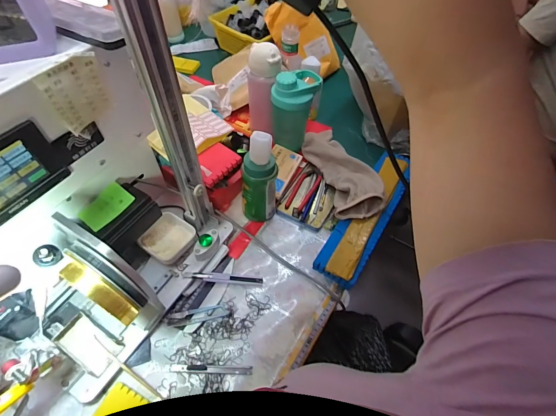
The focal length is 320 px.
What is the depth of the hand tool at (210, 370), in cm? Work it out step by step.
Edge pixels: (169, 368), (252, 370)
Physical size across the line of sight ≈ 12.7 cm
Size in the image = sqrt((252 - 169)^2 + (370 - 368)^2) = 83 px
Depth = focal length * physical size / size in the image = 320 * 12.7 / 83 = 49.0 cm
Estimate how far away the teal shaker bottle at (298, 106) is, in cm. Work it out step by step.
Edge pixels: (304, 69), (279, 145)
Physical size across the line of sight ≈ 17.3 cm
Size in the image = sqrt((304 - 279)^2 + (145 - 69)^2) = 80 px
Depth = focal length * physical size / size in the image = 320 * 17.3 / 80 = 69.2 cm
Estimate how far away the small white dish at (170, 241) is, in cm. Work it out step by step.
Edge pixels: (185, 221), (151, 256)
Physical size across the line of sight ≈ 8.7 cm
Size in the image = sqrt((185 - 151)^2 + (256 - 221)^2) = 49 px
Depth = focal length * physical size / size in the image = 320 * 8.7 / 49 = 56.8 cm
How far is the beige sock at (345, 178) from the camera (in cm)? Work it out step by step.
Edge pixels: (322, 131), (368, 217)
Physical size across the line of sight ≈ 20.7 cm
Size in the image = sqrt((368 - 322)^2 + (217 - 131)^2) = 98 px
Depth = focal length * physical size / size in the image = 320 * 20.7 / 98 = 67.6 cm
